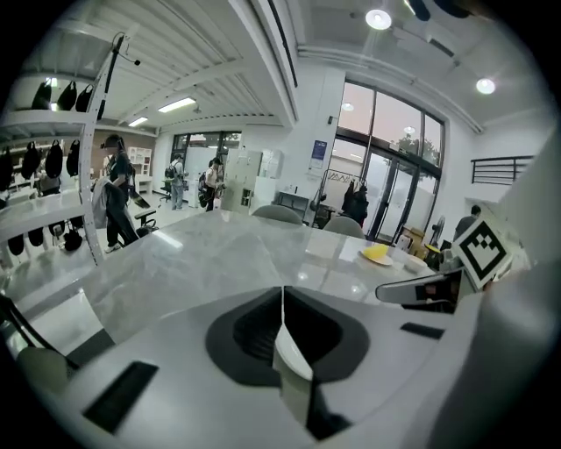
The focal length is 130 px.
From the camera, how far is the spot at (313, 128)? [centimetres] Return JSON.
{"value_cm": 286.0}
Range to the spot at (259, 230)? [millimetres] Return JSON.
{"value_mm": 516}
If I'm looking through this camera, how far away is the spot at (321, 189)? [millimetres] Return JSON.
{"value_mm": 3145}
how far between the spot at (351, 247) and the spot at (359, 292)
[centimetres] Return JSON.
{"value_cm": 30.0}
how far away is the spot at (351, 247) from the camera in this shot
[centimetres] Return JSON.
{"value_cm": 54.1}
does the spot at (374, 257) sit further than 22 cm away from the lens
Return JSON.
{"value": true}
